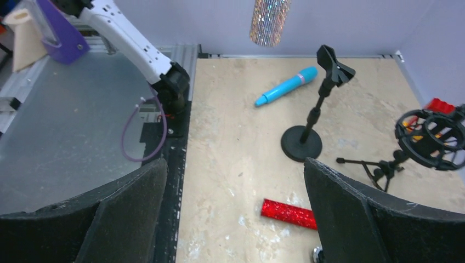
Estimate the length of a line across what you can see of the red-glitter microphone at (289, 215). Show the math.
Actual size ≈ 3.7 cm
Edge pixels: (288, 222), (292, 205)
Size in pixels = √((292 − 288)² + (222 − 205)²) = 17 px
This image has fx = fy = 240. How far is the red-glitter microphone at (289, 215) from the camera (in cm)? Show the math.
Depth = focal length × actual size ÷ size in pixels = 240 × 3.7 ÷ 17 = 52.2 cm
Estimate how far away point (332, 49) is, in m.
0.422
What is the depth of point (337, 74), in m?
0.407
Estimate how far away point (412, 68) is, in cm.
81.0
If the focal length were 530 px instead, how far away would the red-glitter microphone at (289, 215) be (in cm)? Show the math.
Depth = focal length × actual size ÷ size in pixels = 530 × 3.7 ÷ 17 = 115.4 cm
